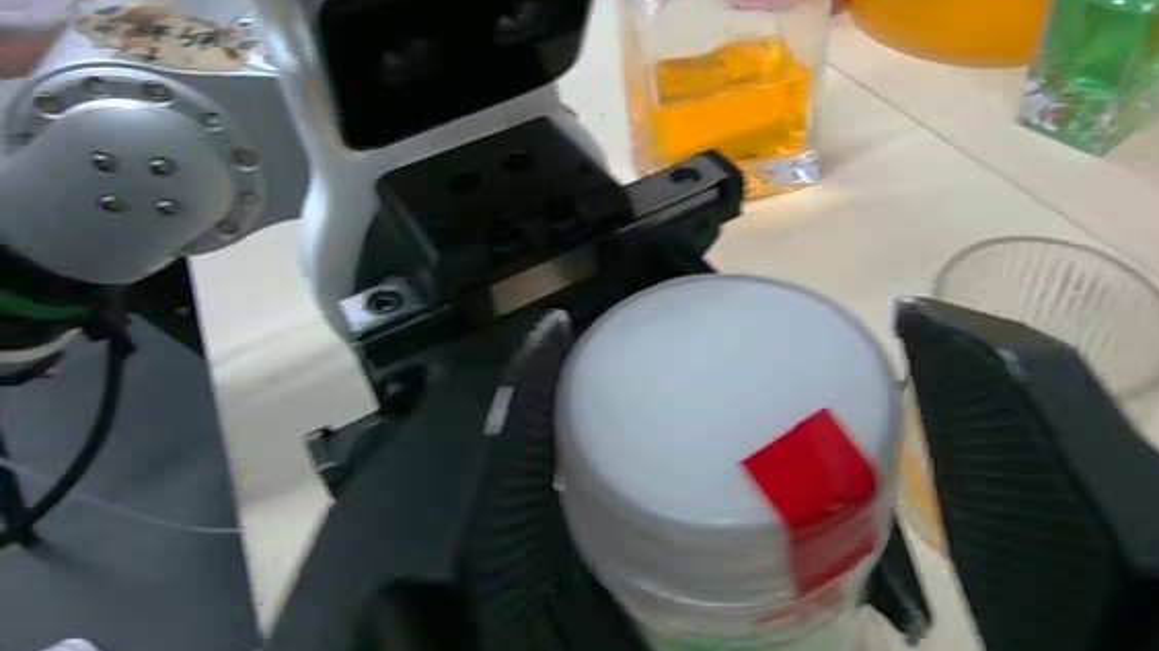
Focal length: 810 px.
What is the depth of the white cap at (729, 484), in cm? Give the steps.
True size: about 4.3 cm
Edge pixels: (729, 276), (729, 621)
Size in pixels = 621 - 276 = 345 px
Distance = focal length * true size / size in pixels = 810 * 4.3 / 345 = 10.1 cm
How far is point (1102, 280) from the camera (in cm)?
24.8
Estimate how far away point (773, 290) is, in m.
0.107
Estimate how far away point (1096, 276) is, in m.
0.249
